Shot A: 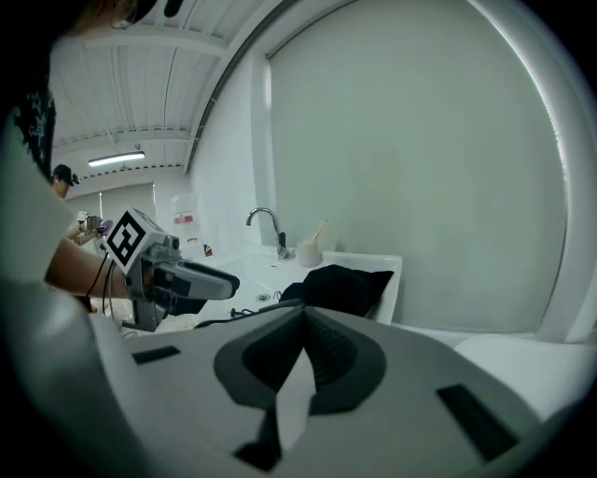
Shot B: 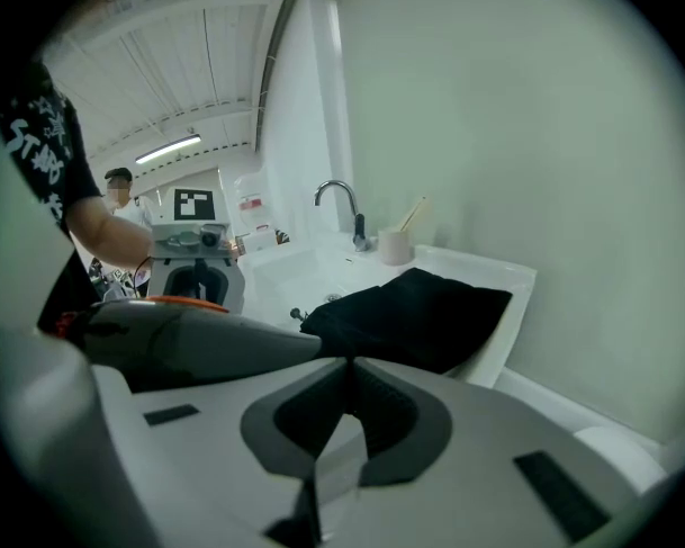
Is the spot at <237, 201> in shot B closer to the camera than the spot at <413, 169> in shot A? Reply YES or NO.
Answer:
NO
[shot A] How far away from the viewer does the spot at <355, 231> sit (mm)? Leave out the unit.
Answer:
620
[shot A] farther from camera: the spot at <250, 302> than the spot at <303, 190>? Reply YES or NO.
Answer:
NO
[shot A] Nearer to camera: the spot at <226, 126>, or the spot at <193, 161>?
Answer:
spot at <226, 126>
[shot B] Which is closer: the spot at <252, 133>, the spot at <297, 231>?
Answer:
spot at <297, 231>
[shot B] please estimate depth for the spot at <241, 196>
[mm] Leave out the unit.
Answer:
1220
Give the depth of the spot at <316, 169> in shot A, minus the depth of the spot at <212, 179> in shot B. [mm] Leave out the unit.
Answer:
-2633
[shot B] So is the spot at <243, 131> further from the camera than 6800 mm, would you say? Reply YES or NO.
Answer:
NO
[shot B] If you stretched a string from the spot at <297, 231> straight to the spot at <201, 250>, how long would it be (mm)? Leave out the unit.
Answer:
1605
